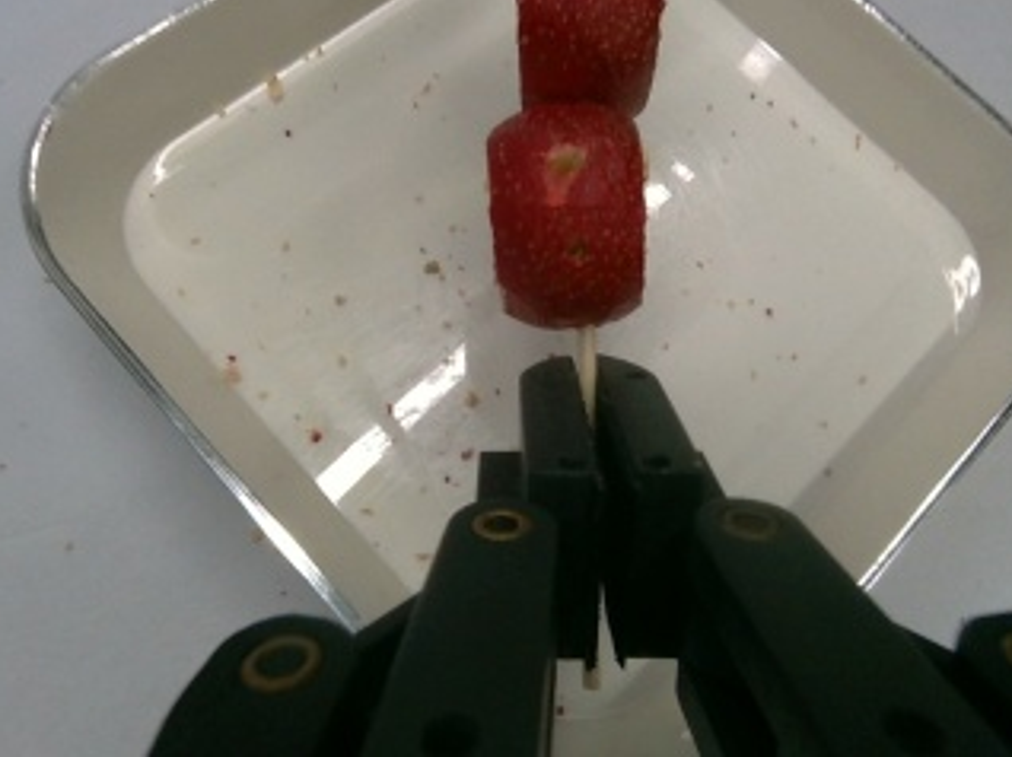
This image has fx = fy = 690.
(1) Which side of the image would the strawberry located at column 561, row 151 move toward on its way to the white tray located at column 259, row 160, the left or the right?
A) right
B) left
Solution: B)
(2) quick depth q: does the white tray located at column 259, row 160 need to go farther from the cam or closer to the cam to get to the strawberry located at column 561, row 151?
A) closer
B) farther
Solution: A)
